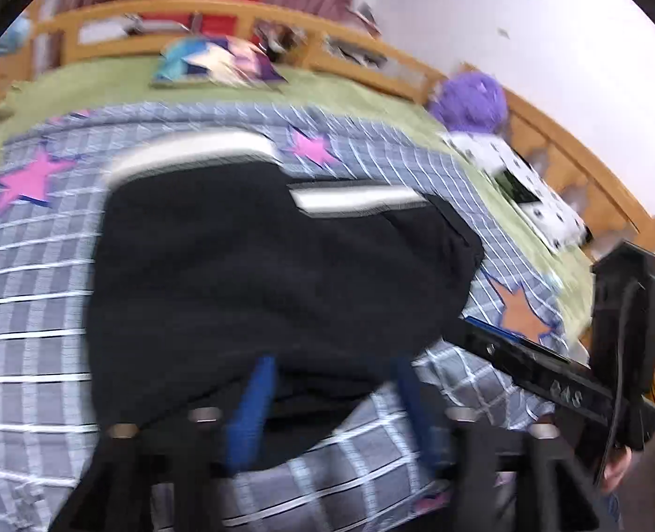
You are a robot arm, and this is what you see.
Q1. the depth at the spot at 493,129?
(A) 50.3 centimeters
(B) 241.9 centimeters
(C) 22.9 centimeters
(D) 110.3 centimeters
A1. (D) 110.3 centimeters

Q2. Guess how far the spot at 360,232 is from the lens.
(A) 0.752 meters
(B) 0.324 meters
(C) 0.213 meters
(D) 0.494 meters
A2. (B) 0.324 meters

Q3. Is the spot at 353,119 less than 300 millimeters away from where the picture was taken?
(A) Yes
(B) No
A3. (B) No

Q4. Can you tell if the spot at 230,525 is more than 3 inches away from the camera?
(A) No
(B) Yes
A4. (B) Yes

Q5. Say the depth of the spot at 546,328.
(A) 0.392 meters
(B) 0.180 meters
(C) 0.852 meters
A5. (A) 0.392 meters

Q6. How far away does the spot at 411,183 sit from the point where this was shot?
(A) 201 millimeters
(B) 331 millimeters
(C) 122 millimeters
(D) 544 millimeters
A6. (D) 544 millimeters

